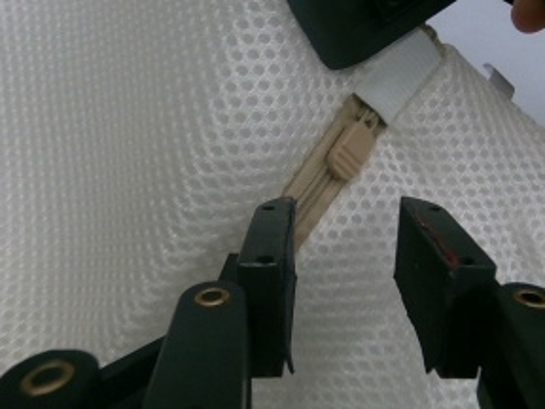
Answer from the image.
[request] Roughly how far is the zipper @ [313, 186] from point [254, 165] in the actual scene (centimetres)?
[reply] approx 2 centimetres
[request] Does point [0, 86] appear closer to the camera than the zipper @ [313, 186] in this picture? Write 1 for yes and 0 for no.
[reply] 0
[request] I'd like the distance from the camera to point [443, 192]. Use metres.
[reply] I'd estimate 0.14 metres.
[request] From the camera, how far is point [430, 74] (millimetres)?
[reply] I'd say 139 millimetres.
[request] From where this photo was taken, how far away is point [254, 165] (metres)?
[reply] Around 0.14 metres.
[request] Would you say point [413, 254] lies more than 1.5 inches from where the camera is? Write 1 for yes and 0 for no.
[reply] 1
